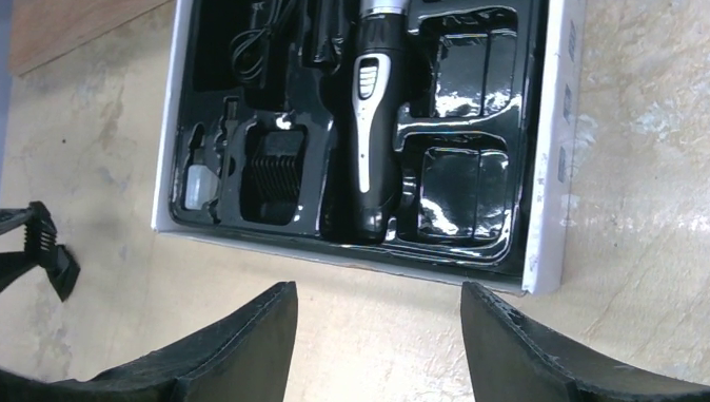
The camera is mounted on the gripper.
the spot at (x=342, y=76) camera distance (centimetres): 26.8
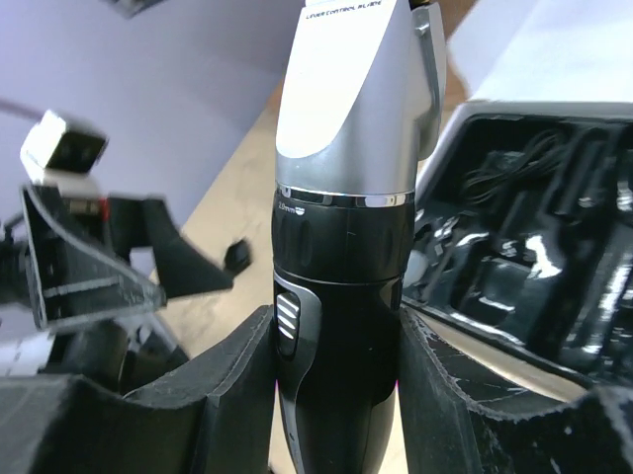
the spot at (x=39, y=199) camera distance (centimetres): 29.8
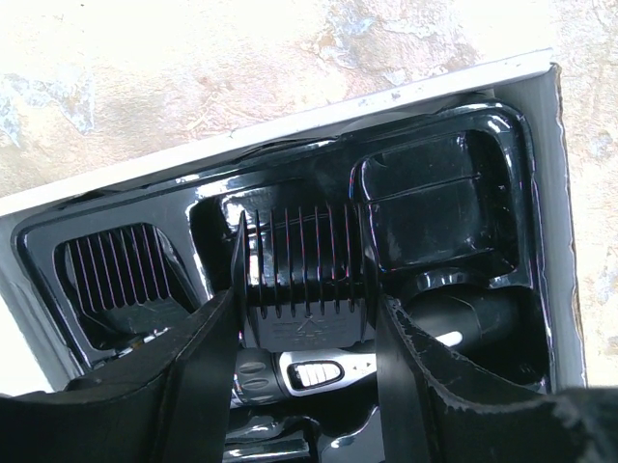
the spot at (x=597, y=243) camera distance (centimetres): 19.1
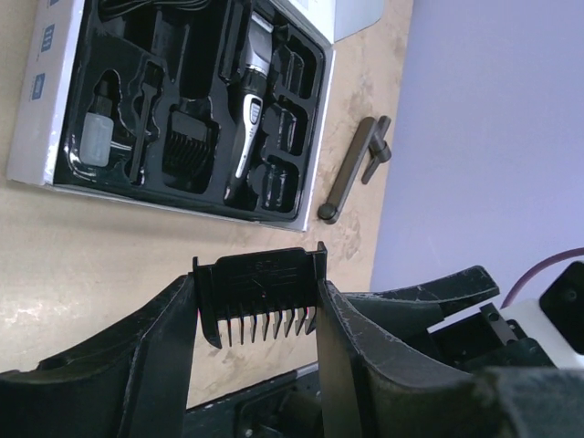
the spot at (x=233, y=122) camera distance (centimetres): 33.7
